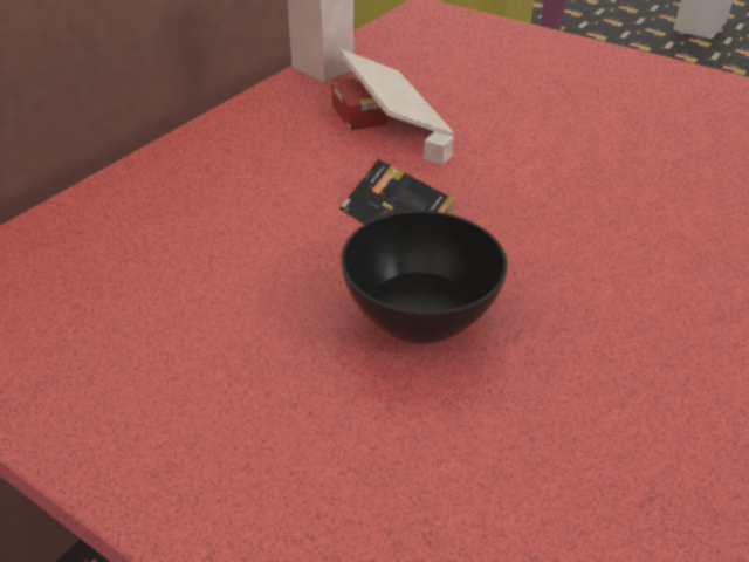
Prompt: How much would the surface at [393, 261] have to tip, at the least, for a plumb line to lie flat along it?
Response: 32 degrees

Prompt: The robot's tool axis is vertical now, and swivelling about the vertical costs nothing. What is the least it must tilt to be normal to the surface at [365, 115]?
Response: 90 degrees

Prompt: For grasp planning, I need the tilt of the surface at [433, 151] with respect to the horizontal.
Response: 90 degrees

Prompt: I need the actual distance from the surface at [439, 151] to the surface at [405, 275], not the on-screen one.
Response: 19 centimeters

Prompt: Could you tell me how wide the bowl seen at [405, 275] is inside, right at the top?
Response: 12 centimeters

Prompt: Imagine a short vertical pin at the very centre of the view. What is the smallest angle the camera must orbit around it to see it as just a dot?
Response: 50 degrees

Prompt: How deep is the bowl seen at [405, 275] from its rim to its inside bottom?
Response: 5 centimeters

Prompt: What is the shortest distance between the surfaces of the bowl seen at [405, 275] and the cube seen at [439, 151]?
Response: 17 centimeters

